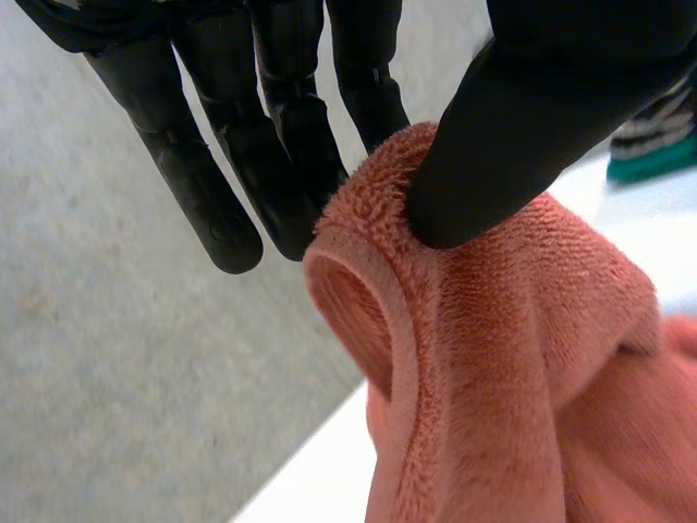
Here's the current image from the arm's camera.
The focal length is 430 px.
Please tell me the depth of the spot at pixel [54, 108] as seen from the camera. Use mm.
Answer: 594 mm
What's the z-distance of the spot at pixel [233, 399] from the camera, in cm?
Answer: 63.6 cm
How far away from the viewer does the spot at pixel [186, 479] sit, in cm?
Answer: 60.0 cm
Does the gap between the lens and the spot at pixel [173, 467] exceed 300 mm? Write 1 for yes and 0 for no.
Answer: 1
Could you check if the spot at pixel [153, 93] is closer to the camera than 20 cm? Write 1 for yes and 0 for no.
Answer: 1
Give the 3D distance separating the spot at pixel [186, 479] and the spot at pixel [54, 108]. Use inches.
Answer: 21.8 in
